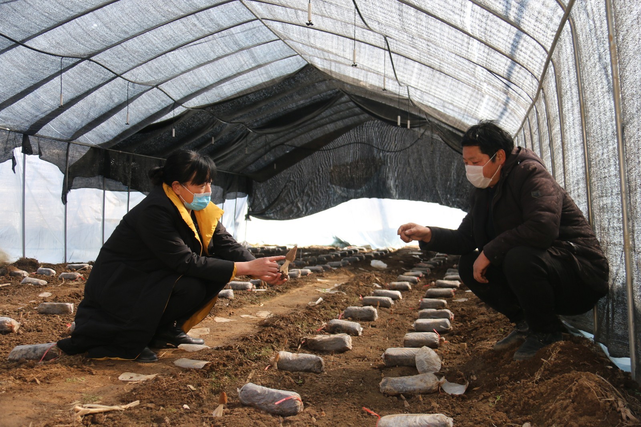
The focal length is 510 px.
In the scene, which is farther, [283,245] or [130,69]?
[283,245]

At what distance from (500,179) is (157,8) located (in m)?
4.50

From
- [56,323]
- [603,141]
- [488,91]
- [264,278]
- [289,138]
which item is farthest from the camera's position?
[289,138]

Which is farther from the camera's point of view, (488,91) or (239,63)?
(239,63)

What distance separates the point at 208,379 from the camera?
113 inches

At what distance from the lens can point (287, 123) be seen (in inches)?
372

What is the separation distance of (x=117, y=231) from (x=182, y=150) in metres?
0.68

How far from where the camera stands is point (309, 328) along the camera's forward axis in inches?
169

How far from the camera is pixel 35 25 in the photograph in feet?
17.9

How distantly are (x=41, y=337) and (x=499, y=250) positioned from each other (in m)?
3.30

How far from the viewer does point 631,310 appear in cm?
243

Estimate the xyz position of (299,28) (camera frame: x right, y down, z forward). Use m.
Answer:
(-0.28, -2.45, 6.82)

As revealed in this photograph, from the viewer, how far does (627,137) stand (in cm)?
239

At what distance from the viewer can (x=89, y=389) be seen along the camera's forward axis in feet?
8.89

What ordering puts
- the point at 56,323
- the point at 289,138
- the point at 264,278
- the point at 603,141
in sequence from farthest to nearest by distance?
the point at 289,138 → the point at 56,323 → the point at 264,278 → the point at 603,141

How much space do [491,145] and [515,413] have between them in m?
1.60

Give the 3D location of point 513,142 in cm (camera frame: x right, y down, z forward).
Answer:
(126, -47, 337)

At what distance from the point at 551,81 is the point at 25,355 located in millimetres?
4227

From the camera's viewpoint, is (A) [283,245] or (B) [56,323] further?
(A) [283,245]

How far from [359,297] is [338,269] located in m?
2.89

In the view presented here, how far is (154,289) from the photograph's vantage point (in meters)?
3.26

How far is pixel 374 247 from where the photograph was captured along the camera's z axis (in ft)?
44.5

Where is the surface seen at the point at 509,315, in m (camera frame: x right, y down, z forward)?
(1.25, 0.68, 3.41)
